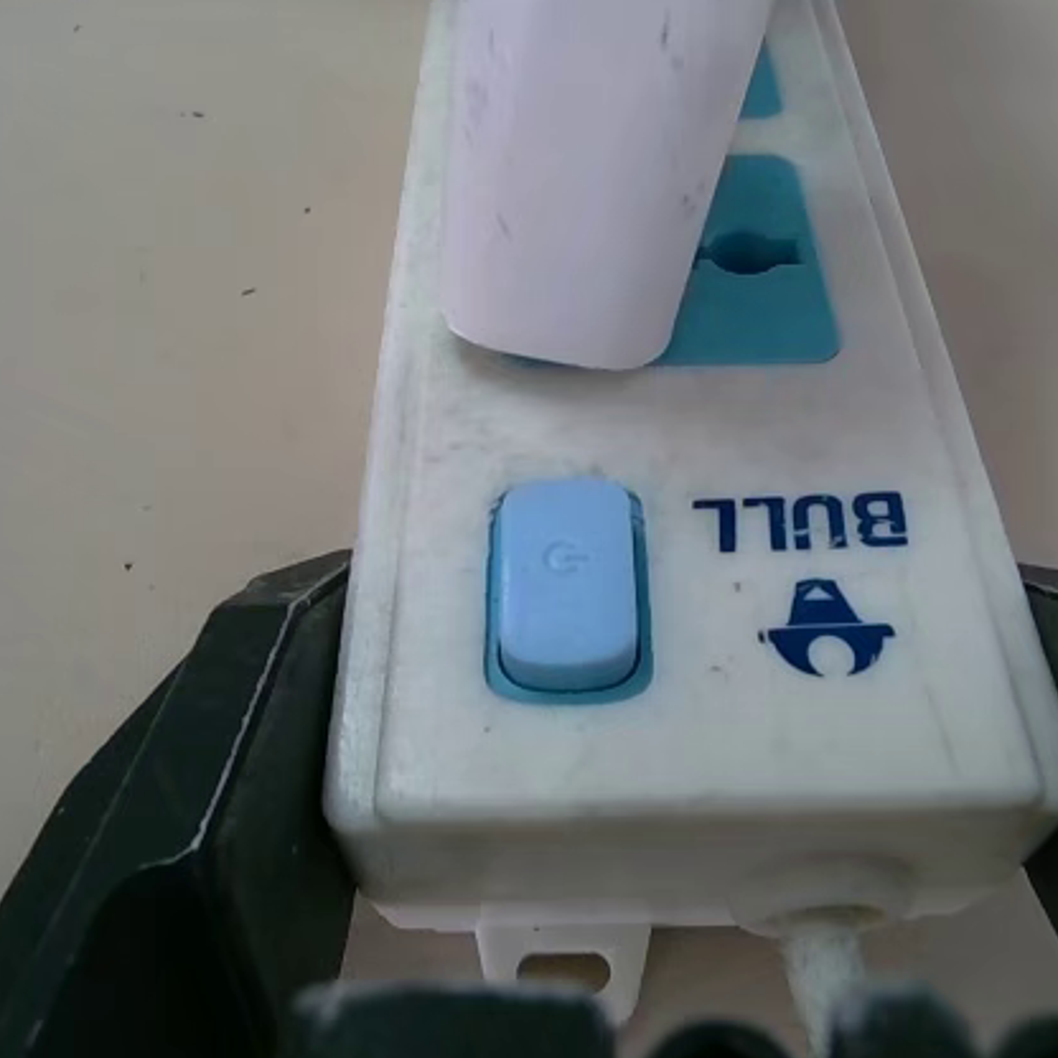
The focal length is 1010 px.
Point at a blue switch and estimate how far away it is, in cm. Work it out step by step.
Position in the image: (565, 598)
Edges: (492, 590), (637, 590)
Span in the image = 637 - 492 = 145 px
Actual span ≈ 1.1 cm
Depth = focal length × actual span / span in the image = 1010 × 1.1 / 145 = 7.7 cm
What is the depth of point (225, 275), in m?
0.150
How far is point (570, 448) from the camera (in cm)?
9.0
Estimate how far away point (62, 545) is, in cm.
12.0
